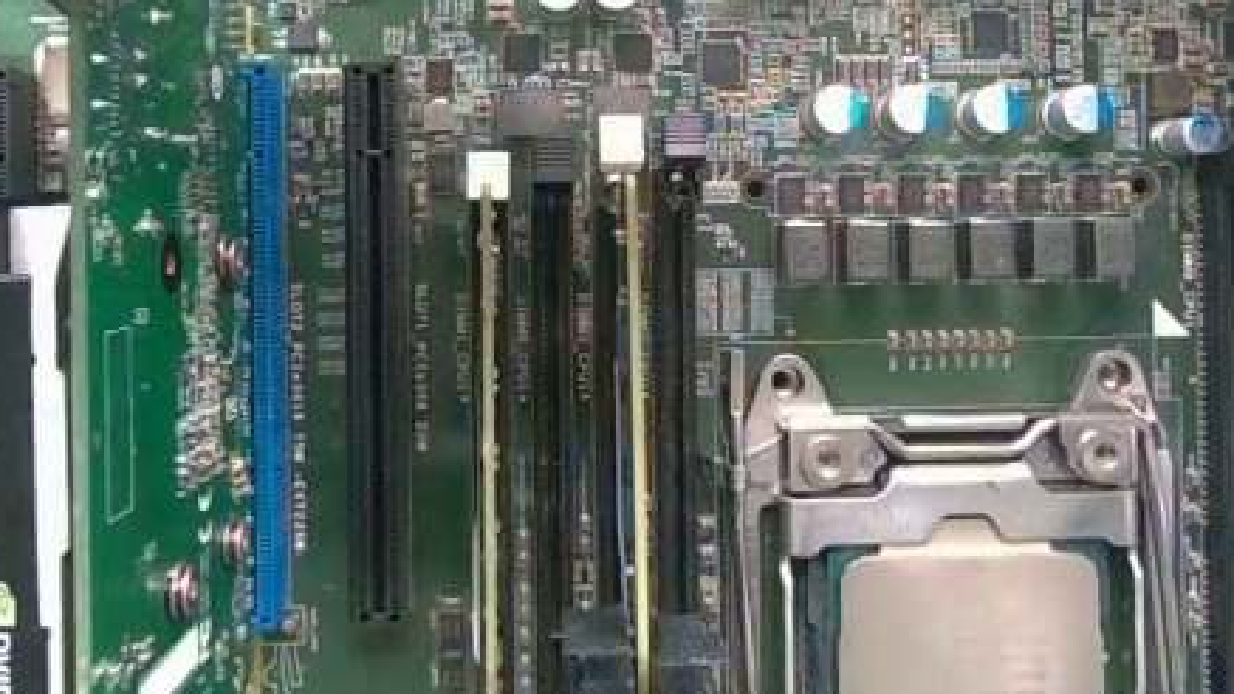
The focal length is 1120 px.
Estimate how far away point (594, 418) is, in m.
0.185
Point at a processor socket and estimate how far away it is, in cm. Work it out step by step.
Location: (972, 624)
Edge pixels: (839, 647), (1102, 651)
Span in the image = √((1102 - 839)² + (651 - 647)²) = 263 px
True span ≈ 4.4 cm
Distance from the camera = focal length × true span / span in the image = 1120 × 4.4 / 263 = 18.7 cm
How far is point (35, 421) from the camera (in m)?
0.117
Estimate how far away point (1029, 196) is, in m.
0.189
